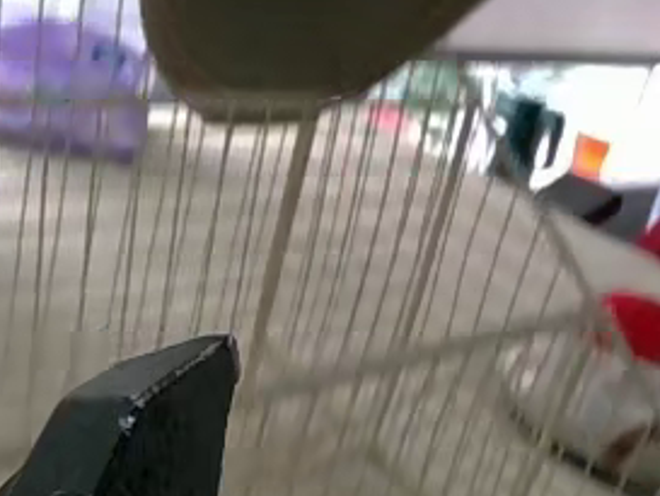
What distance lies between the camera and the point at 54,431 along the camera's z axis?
76mm

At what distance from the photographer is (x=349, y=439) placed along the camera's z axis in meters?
0.431

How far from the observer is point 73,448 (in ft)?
0.239

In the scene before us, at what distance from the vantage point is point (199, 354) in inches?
3.71

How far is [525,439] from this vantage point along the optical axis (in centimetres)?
46.4
